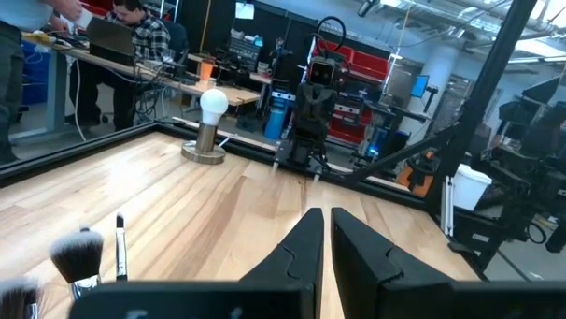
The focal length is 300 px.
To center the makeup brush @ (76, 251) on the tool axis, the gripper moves one hundred sixty millimetres left and sixty-two millimetres down.
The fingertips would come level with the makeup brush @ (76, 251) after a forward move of seventy-two millimetres.
